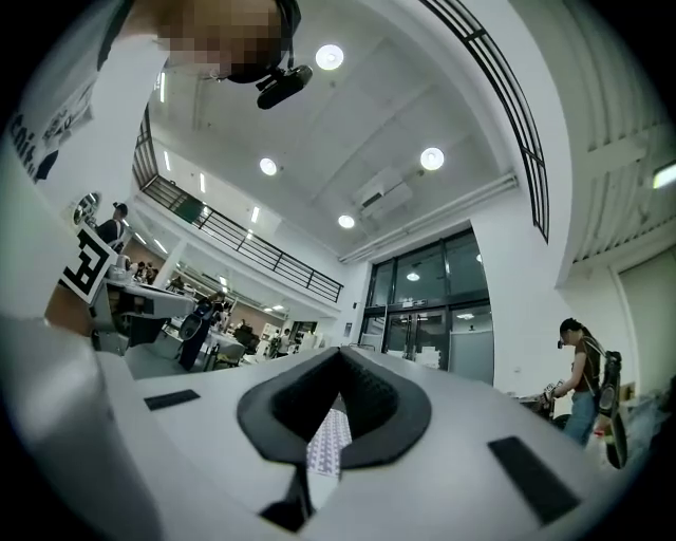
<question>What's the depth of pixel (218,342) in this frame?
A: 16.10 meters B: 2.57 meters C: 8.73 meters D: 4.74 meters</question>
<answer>B: 2.57 meters</answer>
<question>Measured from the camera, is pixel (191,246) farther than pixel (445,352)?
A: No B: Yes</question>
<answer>B: Yes</answer>
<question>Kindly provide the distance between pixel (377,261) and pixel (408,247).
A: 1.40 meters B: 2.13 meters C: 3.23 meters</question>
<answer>A: 1.40 meters</answer>
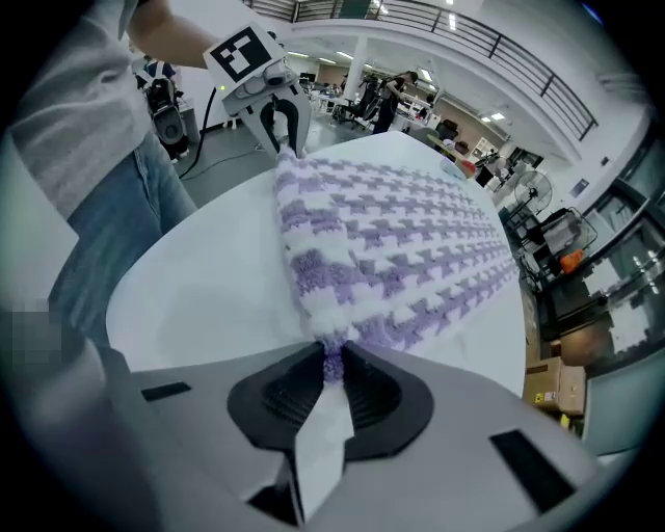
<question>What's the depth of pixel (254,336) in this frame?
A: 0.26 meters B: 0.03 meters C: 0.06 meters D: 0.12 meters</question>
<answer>D: 0.12 meters</answer>
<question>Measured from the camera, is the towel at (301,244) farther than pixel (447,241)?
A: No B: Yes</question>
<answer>A: No</answer>
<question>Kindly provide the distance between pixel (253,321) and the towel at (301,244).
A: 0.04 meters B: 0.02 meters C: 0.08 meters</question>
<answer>C: 0.08 meters</answer>
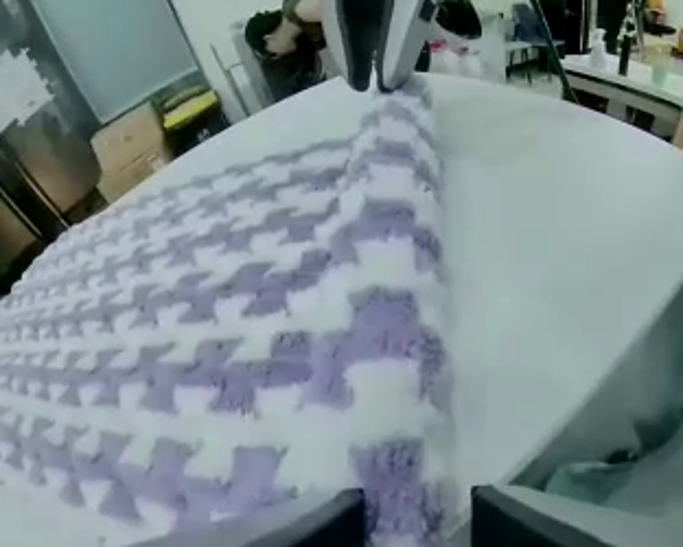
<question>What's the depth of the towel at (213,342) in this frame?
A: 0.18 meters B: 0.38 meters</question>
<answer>A: 0.18 meters</answer>
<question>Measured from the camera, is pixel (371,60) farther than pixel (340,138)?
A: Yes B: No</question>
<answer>B: No</answer>
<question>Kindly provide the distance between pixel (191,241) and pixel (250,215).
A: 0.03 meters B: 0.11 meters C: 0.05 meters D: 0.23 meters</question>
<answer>C: 0.05 meters</answer>
